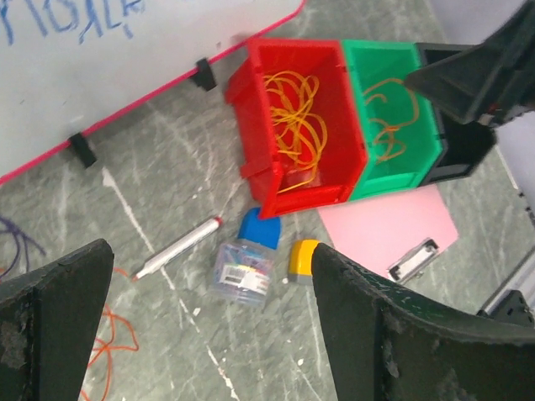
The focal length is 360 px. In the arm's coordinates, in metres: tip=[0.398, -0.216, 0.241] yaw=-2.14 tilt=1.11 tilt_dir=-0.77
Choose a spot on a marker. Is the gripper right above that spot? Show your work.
Marker: pixel (209, 226)
Spot straight below the gripper: (130, 260)
Gap right in the image ≈ 0.079 m
Gap up in the image ≈ 0.038 m
Image right, in the arm's axes = (cos(yaw), sin(yaw)) = (cos(-2.14), sin(-2.14)) = (-0.539, -0.842)
Image up, in the arm's axes = (-sin(yaw), cos(yaw)) = (0.842, -0.539)
Move = gap right * image right + gap up * image up = 0.079 * (-0.539, -0.842) + 0.038 * (0.842, -0.539) = (-0.011, -0.087) m
Goal = tip + move = (0.398, -0.216) + (-0.011, -0.087) = (0.387, -0.303) m
Distance to move = sqrt((-0.011)^2 + (-0.087)^2) = 0.088 m
Lined up (within 0.02 m)? 0.088 >= 0.02, so no
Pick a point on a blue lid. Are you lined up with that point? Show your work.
Blue lid: pixel (259, 230)
Spot straight below the gripper: (130, 260)
Gap right in the image ≈ 0.134 m
Gap up in the image ≈ 0.034 m
Image right, in the arm's axes = (cos(yaw), sin(yaw)) = (cos(-2.14), sin(-2.14)) = (-0.539, -0.842)
Image up, in the arm's axes = (-sin(yaw), cos(yaw)) = (0.842, -0.539)
Move = gap right * image right + gap up * image up = 0.134 * (-0.539, -0.842) + 0.034 * (0.842, -0.539) = (-0.044, -0.131) m
Goal = tip + move = (0.398, -0.216) + (-0.044, -0.131) = (0.354, -0.347) m
Distance to move = sqrt((-0.044)^2 + (-0.131)^2) = 0.138 m
Lined up (within 0.02 m)? 0.138 >= 0.02, so no
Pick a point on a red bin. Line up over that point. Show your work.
Red bin: pixel (311, 58)
Spot straight below the gripper: (130, 260)
Gap right in the image ≈ 0.179 m
Gap up in the image ≈ 0.229 m
Image right, in the arm's axes = (cos(yaw), sin(yaw)) = (cos(-2.14), sin(-2.14)) = (-0.539, -0.842)
Image up, in the arm's axes = (-sin(yaw), cos(yaw)) = (0.842, -0.539)
Move = gap right * image right + gap up * image up = 0.179 * (-0.539, -0.842) + 0.229 * (0.842, -0.539) = (0.096, -0.274) m
Goal = tip + move = (0.398, -0.216) + (0.096, -0.274) = (0.494, -0.490) m
Distance to move = sqrt(0.096^2 + (-0.274)^2) = 0.290 m
Lined up to begin with (within 0.02 m)? 0.290 >= 0.02, so no
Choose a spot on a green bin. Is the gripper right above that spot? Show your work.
Green bin: pixel (381, 60)
Spot straight below the gripper: (130, 260)
Gap right in the image ≈ 0.290 m
Gap up in the image ≈ 0.257 m
Image right, in the arm's axes = (cos(yaw), sin(yaw)) = (cos(-2.14), sin(-2.14)) = (-0.539, -0.842)
Image up, in the arm's axes = (-sin(yaw), cos(yaw)) = (0.842, -0.539)
Move = gap right * image right + gap up * image up = 0.290 * (-0.539, -0.842) + 0.257 * (0.842, -0.539) = (0.060, -0.383) m
Goal = tip + move = (0.398, -0.216) + (0.060, -0.383) = (0.458, -0.599) m
Distance to move = sqrt(0.060^2 + (-0.383)^2) = 0.388 m
Lined up (within 0.02 m)? 0.388 >= 0.02, so no
